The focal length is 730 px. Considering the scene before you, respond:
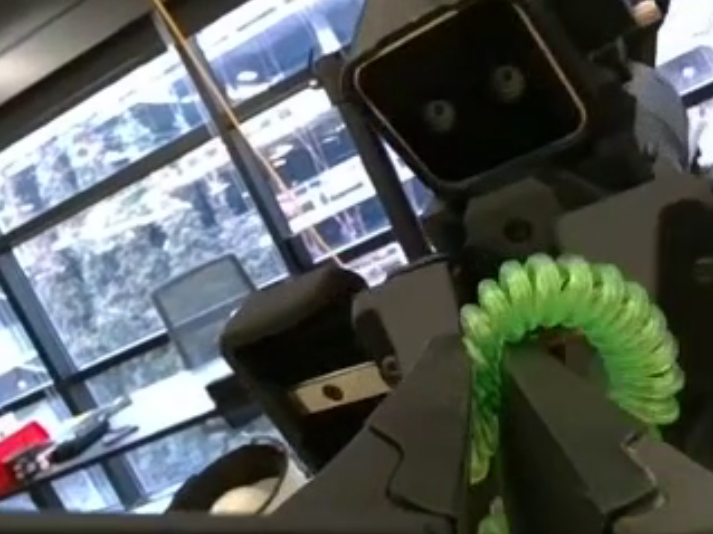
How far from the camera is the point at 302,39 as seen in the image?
312.7cm

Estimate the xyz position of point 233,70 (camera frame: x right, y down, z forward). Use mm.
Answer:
(-541, -876, 3238)

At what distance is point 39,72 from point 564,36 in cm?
360.4

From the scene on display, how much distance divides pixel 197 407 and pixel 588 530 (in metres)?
2.167

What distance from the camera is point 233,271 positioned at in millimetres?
3328

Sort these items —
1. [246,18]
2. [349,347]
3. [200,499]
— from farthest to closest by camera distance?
1. [246,18]
2. [200,499]
3. [349,347]

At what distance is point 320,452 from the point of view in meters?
0.209

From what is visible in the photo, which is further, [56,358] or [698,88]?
[56,358]

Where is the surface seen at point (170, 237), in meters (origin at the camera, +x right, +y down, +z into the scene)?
(-0.880, -0.142, 3.536)

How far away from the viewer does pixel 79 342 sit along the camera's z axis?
3.827 metres

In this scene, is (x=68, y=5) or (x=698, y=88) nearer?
(x=698, y=88)

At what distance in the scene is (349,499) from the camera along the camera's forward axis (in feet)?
0.201

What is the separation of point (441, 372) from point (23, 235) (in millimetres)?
4004

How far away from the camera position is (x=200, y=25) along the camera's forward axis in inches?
126.04

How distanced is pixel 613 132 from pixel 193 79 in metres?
3.310

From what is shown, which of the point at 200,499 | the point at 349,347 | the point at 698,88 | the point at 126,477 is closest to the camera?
the point at 349,347

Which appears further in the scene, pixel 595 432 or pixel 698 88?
pixel 698 88

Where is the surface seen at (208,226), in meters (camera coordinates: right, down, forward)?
(-0.688, -0.192, 3.470)

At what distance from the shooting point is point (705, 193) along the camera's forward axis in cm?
13.2

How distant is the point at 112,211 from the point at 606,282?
12.101 feet

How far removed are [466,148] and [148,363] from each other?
12.233 ft

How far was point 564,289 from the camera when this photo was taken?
99 millimetres

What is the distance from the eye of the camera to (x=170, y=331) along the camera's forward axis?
3.312 meters
